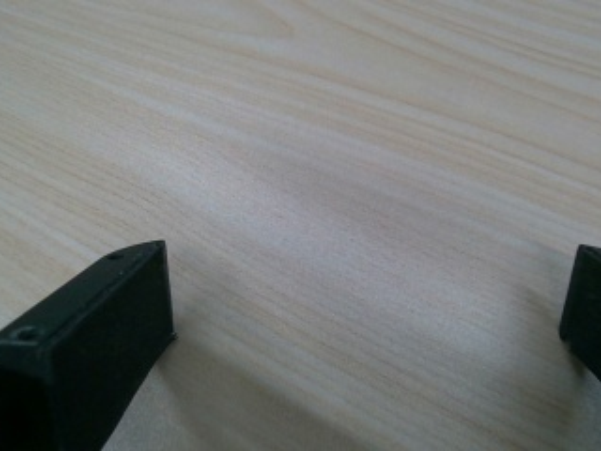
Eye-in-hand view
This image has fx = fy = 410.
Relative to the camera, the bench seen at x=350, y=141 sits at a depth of 15.7 centimeters.
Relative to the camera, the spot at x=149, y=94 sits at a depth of 17.6 centimeters.
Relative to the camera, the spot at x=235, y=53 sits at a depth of 18.3 centimeters.
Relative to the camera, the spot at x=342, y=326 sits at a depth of 12.8 centimeters.
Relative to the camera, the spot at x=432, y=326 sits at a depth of 12.5 centimeters.
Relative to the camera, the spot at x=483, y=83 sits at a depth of 16.3 centimeters.
